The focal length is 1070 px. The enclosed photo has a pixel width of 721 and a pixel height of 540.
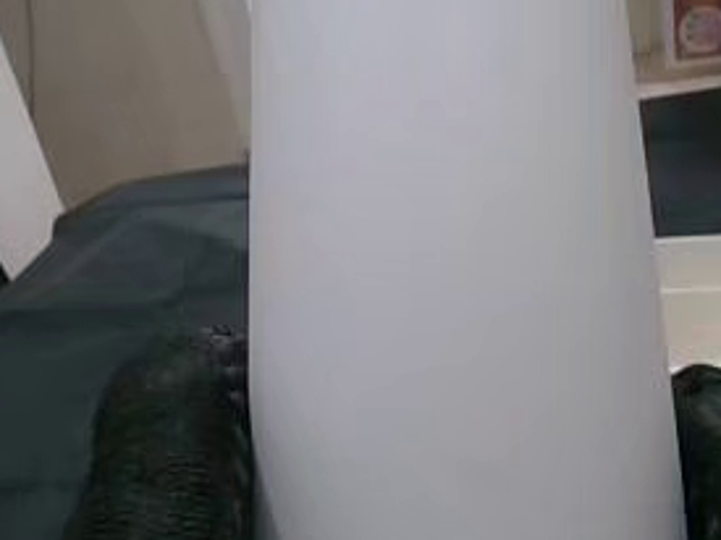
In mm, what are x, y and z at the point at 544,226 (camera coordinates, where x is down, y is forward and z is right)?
(-3, 79, 14)

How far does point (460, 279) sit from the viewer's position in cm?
7.7

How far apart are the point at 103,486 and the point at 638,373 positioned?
0.040 m

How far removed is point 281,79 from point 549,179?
23mm

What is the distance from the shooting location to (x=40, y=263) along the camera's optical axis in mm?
778

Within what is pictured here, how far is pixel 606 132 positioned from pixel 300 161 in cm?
2.4

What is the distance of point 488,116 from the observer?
8.0 cm

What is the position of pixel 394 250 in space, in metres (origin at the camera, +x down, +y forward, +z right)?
(-0.001, 0.079, 0.003)

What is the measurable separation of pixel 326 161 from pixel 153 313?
569 millimetres

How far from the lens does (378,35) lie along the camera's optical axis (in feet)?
0.269

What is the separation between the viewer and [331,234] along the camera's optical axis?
0.265ft

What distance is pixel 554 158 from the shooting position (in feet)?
0.264

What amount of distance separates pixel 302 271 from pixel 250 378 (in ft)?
0.033

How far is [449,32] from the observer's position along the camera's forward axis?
0.266 ft

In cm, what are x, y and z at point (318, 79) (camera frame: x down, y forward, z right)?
(-1.5, 8.4, -0.3)

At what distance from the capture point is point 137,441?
7.5 centimetres

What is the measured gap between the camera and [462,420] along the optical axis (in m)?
0.074
